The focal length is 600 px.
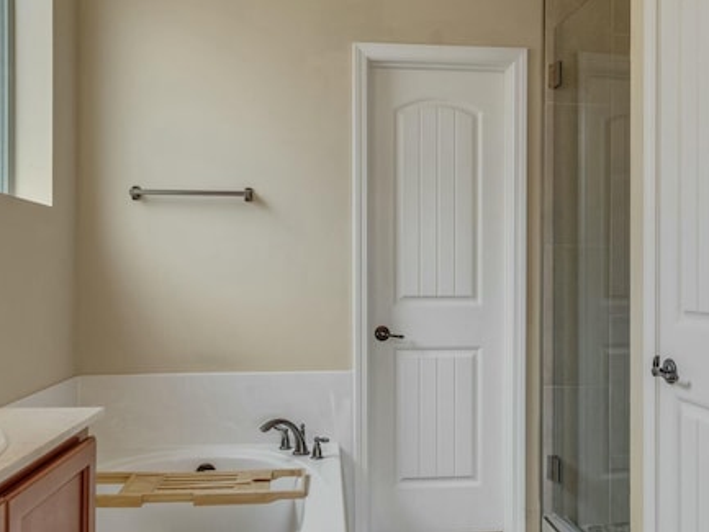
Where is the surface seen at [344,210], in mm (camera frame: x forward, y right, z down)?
(2503, -37, -231)

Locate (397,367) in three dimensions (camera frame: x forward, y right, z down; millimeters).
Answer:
(2567, 188, 442)

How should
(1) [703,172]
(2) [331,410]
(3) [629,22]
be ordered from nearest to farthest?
1. (1) [703,172]
2. (3) [629,22]
3. (2) [331,410]

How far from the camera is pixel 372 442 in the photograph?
2.55m

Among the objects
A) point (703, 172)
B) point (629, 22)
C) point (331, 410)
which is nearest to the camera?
point (703, 172)

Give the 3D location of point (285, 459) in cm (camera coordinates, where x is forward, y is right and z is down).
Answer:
(233, -27, 76)

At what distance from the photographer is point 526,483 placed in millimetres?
2515

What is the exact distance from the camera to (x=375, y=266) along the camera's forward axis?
2558 mm

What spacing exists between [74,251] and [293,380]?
39.6 inches

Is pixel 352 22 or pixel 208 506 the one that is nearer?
pixel 208 506

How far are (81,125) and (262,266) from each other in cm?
90

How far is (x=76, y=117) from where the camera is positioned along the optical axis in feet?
8.03

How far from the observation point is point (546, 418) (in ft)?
8.18

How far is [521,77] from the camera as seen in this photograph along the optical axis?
253cm

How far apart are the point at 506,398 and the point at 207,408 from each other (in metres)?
1.26

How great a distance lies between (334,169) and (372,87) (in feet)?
1.32

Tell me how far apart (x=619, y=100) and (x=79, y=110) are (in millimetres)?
2052

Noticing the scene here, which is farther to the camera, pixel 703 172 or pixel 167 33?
pixel 167 33

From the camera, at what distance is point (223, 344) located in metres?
2.48

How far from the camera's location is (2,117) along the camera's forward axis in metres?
2.13

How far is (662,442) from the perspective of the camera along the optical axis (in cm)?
156

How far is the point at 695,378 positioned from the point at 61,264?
2.16 m
